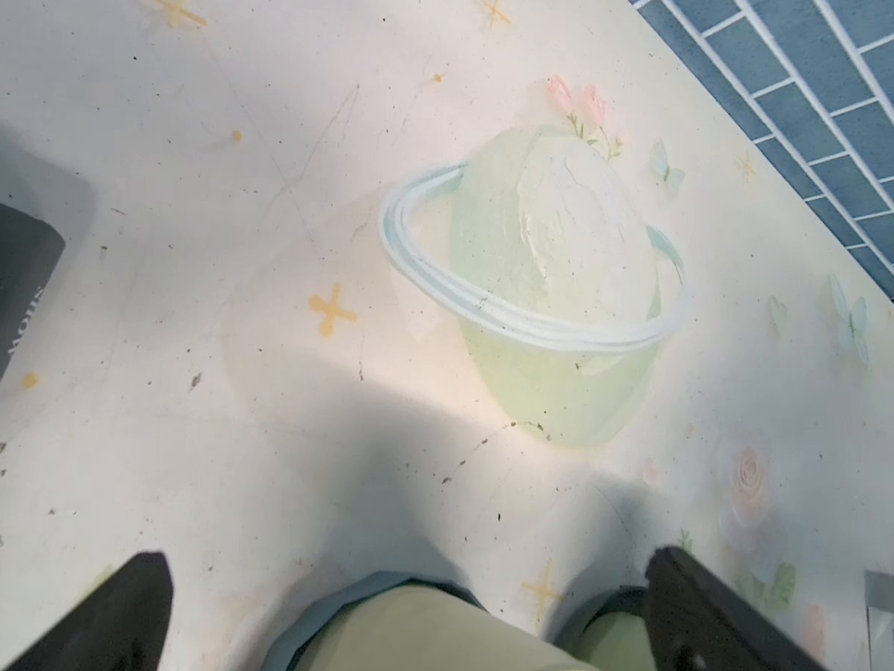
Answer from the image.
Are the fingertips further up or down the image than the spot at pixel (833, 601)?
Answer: Up.
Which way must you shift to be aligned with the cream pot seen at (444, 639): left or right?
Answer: Right.
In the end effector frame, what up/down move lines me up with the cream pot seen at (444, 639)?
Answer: Down: 8.3 cm.
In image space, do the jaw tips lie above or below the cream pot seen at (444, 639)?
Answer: Above.
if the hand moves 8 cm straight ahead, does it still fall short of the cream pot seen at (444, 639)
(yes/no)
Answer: No.
